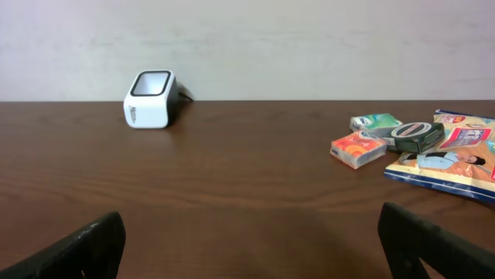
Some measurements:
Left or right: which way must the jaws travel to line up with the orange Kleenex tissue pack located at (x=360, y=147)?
right

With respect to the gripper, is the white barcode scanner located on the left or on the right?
left

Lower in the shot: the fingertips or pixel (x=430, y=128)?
the fingertips

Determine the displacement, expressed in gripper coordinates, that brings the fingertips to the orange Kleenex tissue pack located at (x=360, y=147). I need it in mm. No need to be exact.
right: 172 mm, down: 99 mm, forward: 269 mm

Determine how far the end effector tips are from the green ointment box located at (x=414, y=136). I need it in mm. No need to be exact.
about 378 mm

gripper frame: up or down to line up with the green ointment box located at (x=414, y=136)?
down

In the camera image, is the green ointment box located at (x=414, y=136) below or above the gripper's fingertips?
above

